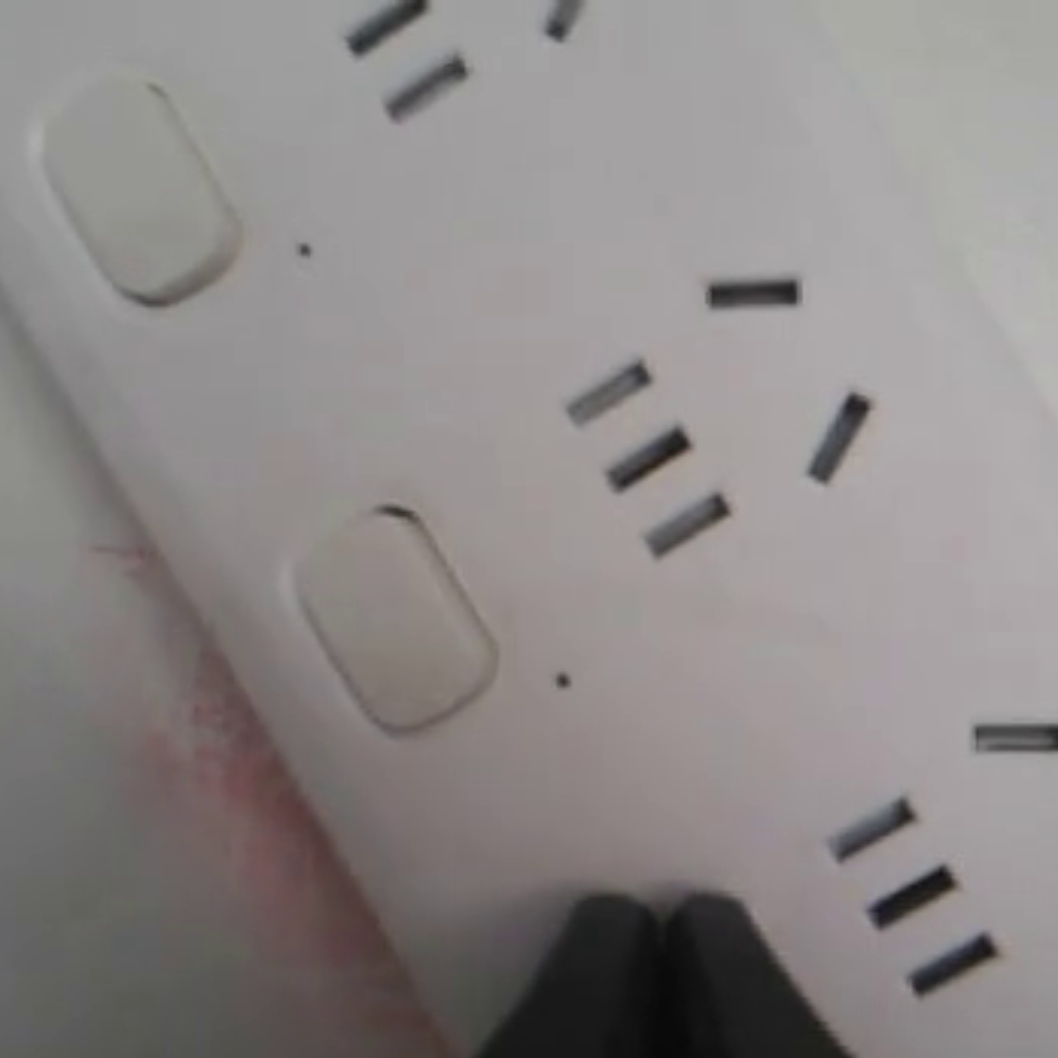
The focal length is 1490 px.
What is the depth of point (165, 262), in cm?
12.4
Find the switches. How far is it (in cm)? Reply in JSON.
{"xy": [390, 618], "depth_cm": 12.3}
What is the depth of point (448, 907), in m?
0.124
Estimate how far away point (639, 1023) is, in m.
0.096
